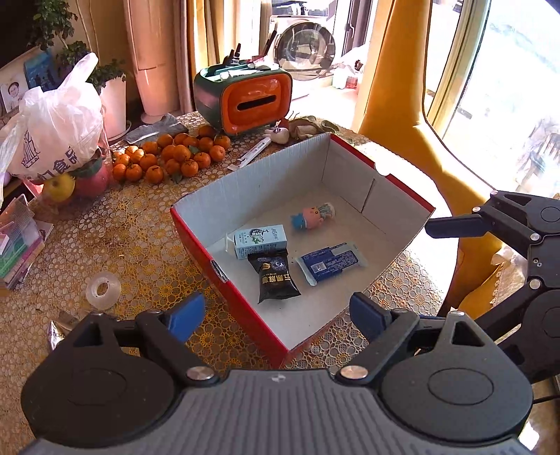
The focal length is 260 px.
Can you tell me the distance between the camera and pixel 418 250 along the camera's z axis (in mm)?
402

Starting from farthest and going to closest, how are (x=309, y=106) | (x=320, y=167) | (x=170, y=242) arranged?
(x=309, y=106)
(x=320, y=167)
(x=170, y=242)

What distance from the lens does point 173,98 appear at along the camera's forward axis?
54.67 inches

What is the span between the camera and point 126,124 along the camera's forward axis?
1443 millimetres

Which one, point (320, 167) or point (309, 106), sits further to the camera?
point (309, 106)

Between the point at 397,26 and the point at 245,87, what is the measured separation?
45.1cm

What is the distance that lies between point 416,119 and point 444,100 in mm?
299

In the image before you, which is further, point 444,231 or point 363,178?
point 363,178

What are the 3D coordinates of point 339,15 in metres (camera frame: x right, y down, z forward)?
(0.535, -1.874, 1.627)

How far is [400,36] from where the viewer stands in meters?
0.485

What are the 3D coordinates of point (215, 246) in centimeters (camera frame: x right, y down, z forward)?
(-9.2, 2.1, 38.0)

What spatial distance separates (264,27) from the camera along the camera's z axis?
1.228 meters

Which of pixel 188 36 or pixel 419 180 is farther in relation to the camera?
pixel 188 36

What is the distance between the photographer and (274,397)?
4.9 centimetres

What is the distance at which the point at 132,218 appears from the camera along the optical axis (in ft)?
1.340

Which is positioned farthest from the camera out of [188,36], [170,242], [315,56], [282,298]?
[315,56]

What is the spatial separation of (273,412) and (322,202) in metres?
0.420

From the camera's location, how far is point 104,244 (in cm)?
37.1

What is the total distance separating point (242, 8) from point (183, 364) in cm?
161.8

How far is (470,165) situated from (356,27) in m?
2.150

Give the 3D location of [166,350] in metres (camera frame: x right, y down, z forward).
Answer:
(-0.033, 0.035, 0.067)

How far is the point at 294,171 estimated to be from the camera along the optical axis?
402 mm

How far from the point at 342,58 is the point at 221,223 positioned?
94.59 inches
